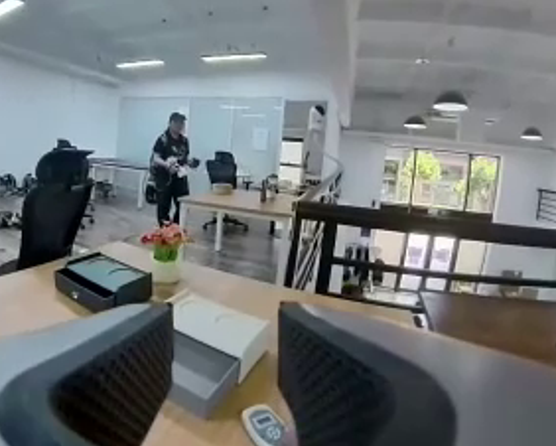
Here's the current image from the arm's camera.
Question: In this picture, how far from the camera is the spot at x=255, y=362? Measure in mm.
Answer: Looks like 650 millimetres.

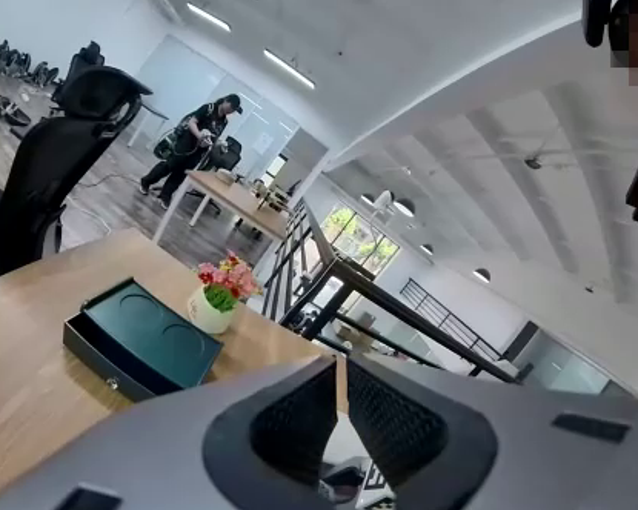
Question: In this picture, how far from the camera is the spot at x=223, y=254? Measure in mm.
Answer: Looks like 2806 millimetres.

